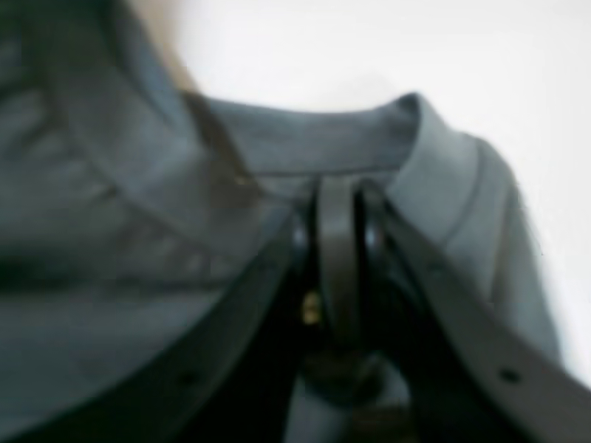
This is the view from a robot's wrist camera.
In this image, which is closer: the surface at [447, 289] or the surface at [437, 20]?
The surface at [447, 289] is the nearer one.

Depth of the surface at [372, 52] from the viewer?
It's about 12.1 centimeters away.

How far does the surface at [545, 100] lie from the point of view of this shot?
11.4 centimeters from the camera.

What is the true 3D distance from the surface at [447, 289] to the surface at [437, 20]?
Roughly 8.5 centimeters in a straight line.

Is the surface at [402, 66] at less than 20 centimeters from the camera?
Yes.

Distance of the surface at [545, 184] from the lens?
The depth is 11.6 centimeters.

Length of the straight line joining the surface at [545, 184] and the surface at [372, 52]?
About 6.6 centimeters.

